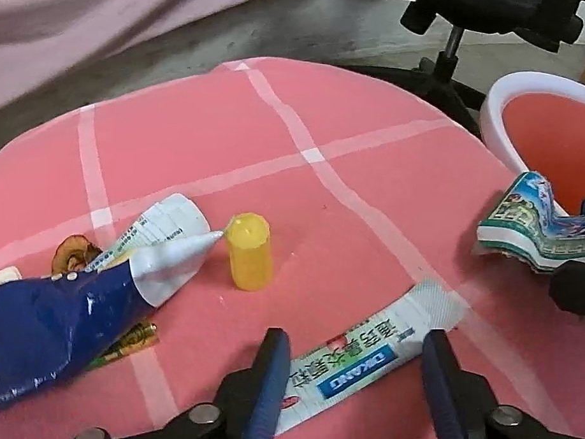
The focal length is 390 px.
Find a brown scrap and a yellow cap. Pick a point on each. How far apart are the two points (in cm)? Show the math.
Brown scrap: at (71, 252), depth ≈ 12.6 cm
Yellow cap: at (250, 252), depth ≈ 12.4 cm
Gap in the image plane ≈ 7.9 cm
Depth gap = 12.6 - 12.4 = 0.2 cm
Distance = sqrt(gap in the image plane^2 + depth gap^2) = sqrt(7.9^2 + 0.2^2) = 7.9 cm
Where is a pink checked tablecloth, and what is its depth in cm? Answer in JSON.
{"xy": [198, 131], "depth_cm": 18.0}
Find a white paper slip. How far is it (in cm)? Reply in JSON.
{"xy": [160, 227], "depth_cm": 13.8}
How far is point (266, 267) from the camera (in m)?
0.131
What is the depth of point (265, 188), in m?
0.167
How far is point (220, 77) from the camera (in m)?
0.213
